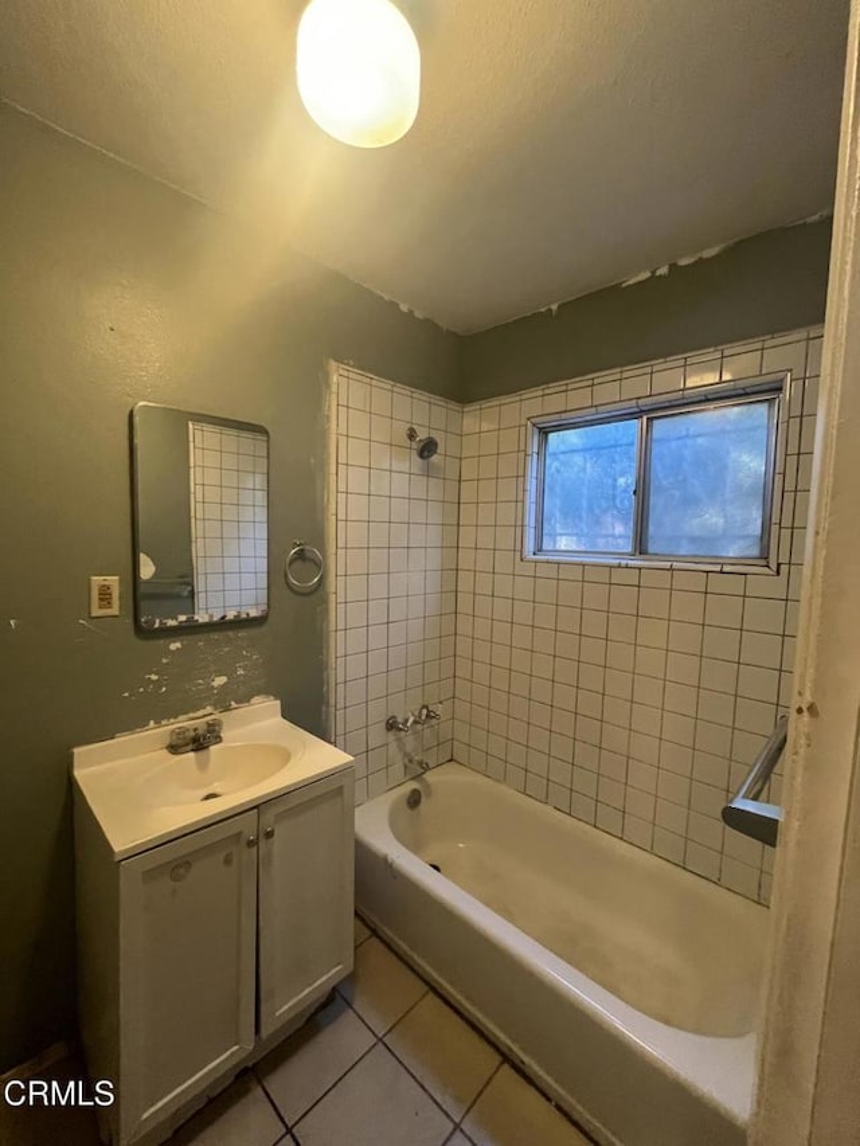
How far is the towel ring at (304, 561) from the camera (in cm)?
168.1
